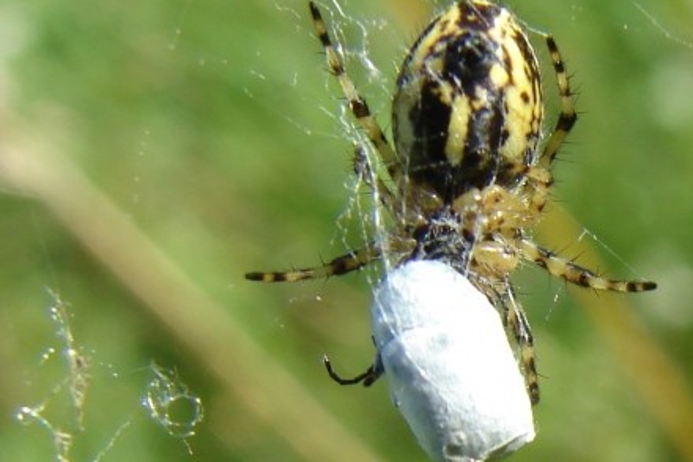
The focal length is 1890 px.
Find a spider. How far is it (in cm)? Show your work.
Location: (463, 163)
Edge pixels: (454, 5), (533, 402)
Size in pixels = sqrt((533 - 454)^2 + (402 - 5)^2) = 405 px
Physical size: about 1.8 cm
Distance from the camera = focal length * physical size / size in pixels = 1890 * 1.8 / 405 = 8.4 cm
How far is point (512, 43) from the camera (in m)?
0.08
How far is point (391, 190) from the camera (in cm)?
8.8
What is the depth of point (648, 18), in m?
0.11
